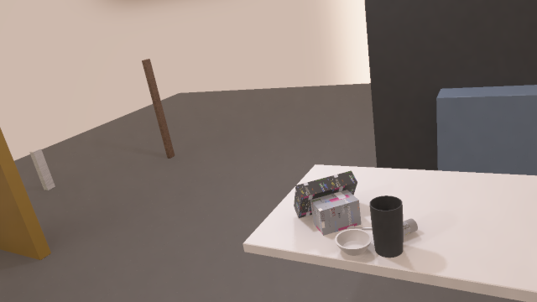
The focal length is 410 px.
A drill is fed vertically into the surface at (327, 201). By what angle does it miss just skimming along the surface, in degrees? roughly 90°
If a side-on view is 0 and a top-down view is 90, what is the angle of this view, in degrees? roughly 20°
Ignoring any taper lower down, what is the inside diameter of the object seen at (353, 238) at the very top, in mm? roughly 78 mm
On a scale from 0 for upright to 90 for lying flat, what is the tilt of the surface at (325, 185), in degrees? roughly 56°
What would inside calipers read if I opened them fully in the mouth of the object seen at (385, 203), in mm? roughly 67 mm
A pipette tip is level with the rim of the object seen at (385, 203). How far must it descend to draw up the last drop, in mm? roughly 122 mm
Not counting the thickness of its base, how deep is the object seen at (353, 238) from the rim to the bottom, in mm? roughly 24 mm
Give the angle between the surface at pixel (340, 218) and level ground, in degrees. roughly 90°
